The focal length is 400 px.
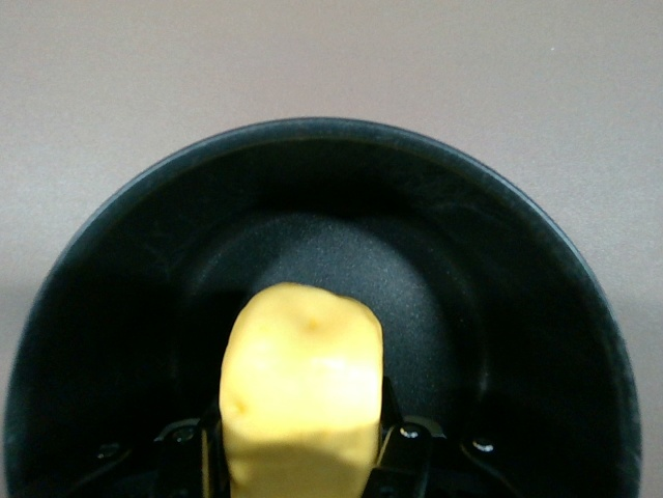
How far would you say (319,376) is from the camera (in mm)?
123

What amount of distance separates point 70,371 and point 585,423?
15.9cm

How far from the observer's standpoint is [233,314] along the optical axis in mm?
192

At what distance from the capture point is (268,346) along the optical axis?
0.126m

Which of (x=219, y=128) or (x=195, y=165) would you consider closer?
(x=195, y=165)

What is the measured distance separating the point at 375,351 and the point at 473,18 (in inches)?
6.81

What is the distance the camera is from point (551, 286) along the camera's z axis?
0.407 feet

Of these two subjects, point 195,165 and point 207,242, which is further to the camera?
point 207,242

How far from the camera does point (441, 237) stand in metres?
0.179

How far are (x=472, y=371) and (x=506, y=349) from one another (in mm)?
23

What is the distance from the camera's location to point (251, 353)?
125mm

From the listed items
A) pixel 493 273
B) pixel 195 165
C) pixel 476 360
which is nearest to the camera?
pixel 195 165

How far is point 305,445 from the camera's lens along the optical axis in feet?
0.405

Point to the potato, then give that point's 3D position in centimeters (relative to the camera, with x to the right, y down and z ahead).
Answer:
(300, 384), at (-1.0, 4.1, 12.3)

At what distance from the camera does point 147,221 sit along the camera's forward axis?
0.124 meters

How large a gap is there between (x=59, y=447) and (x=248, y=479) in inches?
2.19

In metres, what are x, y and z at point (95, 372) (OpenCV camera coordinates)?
(-0.080, 0.041, 0.133)

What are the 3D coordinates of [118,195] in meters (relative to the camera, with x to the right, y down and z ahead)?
(-0.057, -0.015, 0.105)
